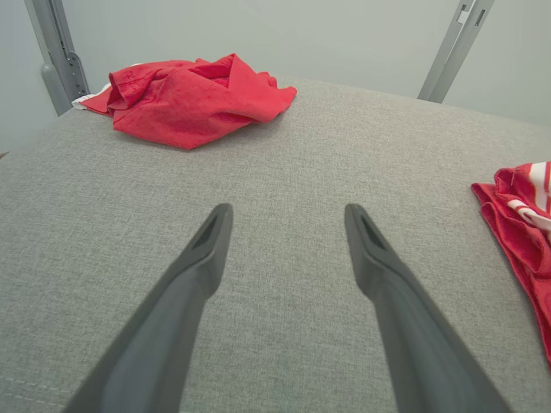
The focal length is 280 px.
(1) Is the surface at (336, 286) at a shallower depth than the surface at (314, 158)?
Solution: Yep.
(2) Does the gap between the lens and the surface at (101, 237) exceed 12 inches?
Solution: Nope.
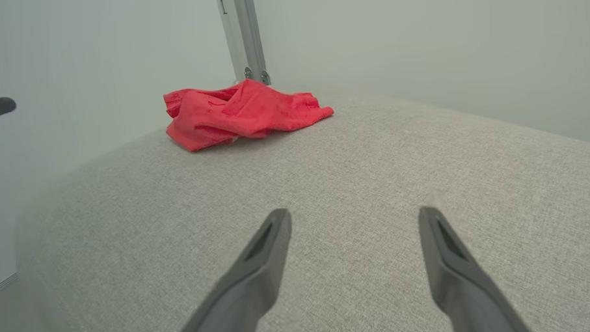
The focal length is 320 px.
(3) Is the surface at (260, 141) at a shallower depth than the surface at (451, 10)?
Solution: Yep.
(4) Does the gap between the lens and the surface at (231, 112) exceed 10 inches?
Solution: Yep.
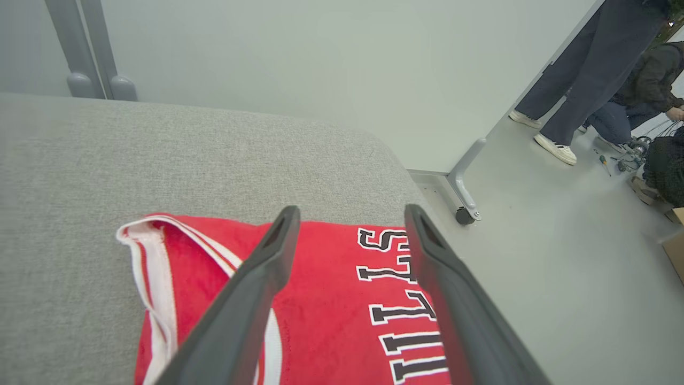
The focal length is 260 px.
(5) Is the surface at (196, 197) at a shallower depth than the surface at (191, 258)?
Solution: Nope.
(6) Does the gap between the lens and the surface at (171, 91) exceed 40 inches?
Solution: Nope.
